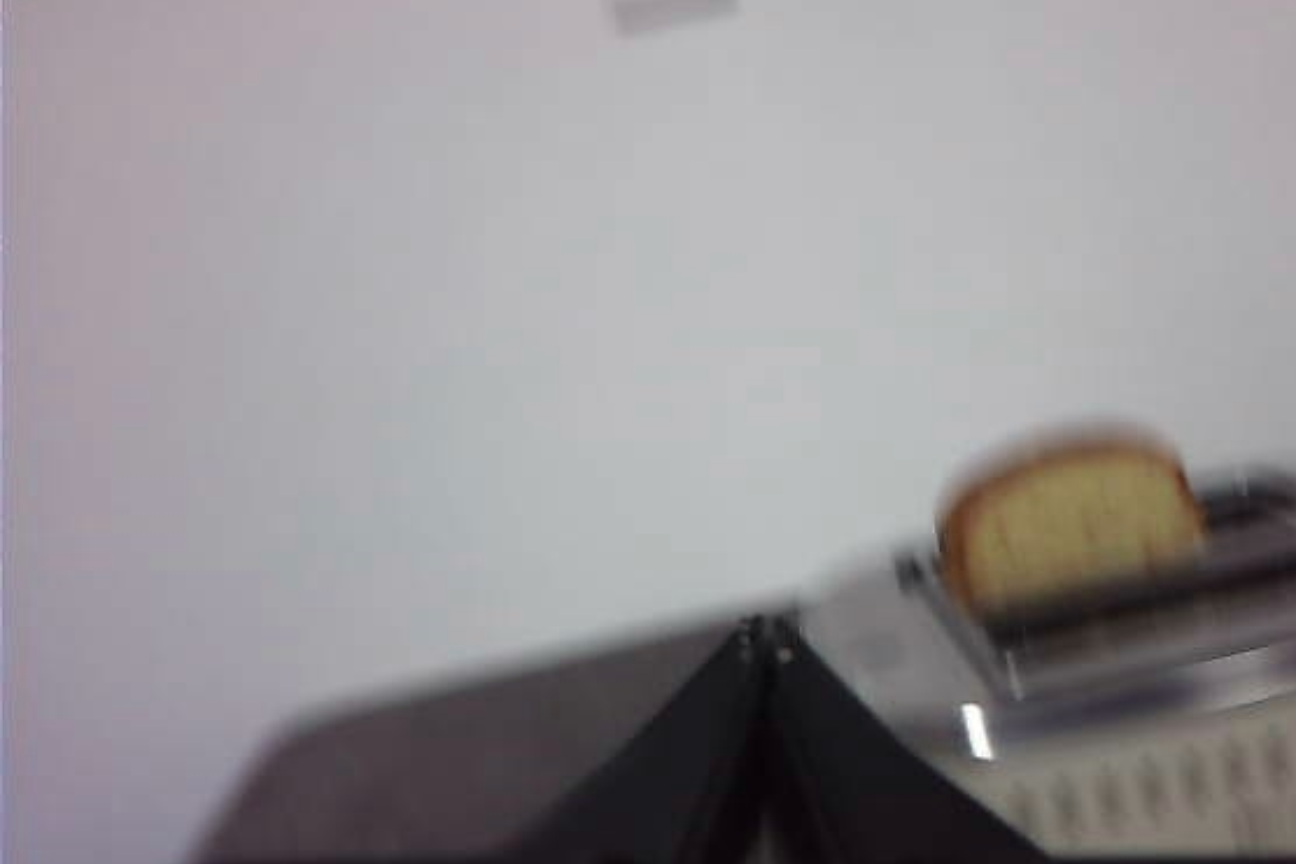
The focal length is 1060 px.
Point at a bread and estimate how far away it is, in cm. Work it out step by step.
Location: (1089, 508)
Edge pixels: (941, 546), (1188, 485)
Size in pixels = √((1188 - 941)² + (546 - 485)²) = 254 px
Actual size ≈ 9.9 cm
Distance from the camera = focal length × actual size / size in pixels = 1060 × 9.9 / 254 = 41.3 cm
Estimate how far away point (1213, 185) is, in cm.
81.4
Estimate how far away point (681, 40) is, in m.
0.769
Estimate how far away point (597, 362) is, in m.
0.813
